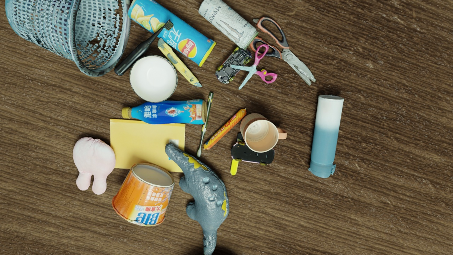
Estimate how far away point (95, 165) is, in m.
0.868
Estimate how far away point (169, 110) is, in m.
0.814
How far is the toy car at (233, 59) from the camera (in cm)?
83.1
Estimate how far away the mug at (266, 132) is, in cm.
83.8
